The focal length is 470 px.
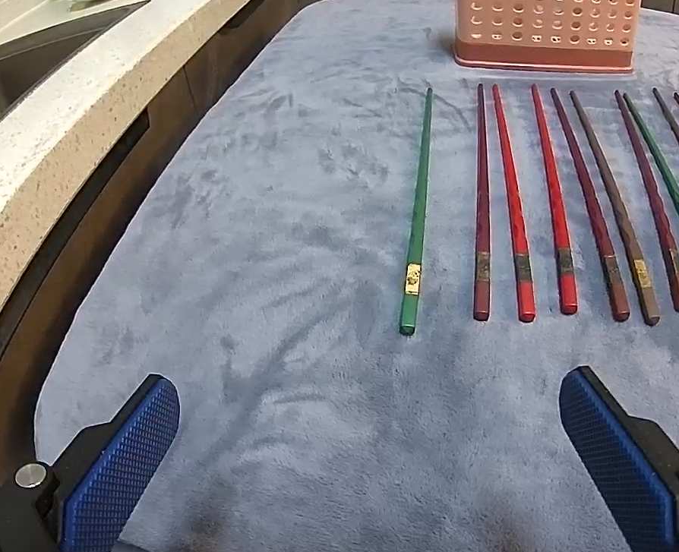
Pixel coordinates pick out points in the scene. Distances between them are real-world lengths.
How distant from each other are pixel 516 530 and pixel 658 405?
86 millimetres

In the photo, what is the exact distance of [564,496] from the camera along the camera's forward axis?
15.6cm

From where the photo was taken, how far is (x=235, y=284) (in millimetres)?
253

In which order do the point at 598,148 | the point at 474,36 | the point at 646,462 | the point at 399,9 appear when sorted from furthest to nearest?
1. the point at 399,9
2. the point at 474,36
3. the point at 598,148
4. the point at 646,462

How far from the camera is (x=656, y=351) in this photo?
18.6 cm

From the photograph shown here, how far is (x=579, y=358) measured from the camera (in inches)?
7.62

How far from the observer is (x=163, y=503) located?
0.578ft

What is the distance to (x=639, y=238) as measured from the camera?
0.763ft

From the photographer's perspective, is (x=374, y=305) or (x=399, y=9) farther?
(x=399, y=9)

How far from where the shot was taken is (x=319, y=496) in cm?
17.4

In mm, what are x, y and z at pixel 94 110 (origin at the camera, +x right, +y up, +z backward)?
(-179, 115, -289)

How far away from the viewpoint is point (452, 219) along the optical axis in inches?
10.40

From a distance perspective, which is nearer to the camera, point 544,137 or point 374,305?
point 374,305

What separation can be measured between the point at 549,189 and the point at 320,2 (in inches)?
19.56

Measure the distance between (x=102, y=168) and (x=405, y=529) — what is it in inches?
12.01

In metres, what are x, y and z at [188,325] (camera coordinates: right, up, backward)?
(-0.080, -0.027, -0.239)

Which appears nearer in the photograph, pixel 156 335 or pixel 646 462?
pixel 646 462

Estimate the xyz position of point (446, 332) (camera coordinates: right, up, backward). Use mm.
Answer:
(50, -27, -216)

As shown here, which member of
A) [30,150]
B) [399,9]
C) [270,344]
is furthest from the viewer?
[399,9]

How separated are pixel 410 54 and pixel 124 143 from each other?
28.3cm

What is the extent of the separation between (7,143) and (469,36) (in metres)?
0.400

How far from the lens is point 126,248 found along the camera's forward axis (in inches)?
11.23

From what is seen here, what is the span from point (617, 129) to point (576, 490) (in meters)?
0.276
